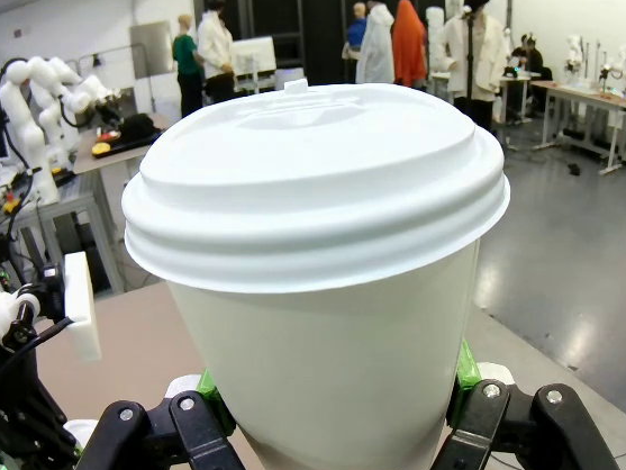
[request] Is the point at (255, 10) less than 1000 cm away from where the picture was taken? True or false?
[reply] true
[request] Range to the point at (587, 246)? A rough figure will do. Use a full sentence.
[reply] The camera is separated from the point at (587, 246) by 235 cm.
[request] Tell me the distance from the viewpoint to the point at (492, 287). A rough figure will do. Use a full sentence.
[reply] Relative to the camera, the point at (492, 287) sits at a depth of 211 cm.
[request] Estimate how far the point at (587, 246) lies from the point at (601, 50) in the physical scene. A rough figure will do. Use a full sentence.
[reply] The real-world distance between the point at (601, 50) and the point at (587, 246) is approximately 341 cm.
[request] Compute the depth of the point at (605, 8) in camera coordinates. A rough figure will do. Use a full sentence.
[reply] The point at (605, 8) is at a depth of 412 cm.
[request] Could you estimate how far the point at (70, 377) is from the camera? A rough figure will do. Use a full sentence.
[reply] The point at (70, 377) appears at a camera distance of 60 cm.
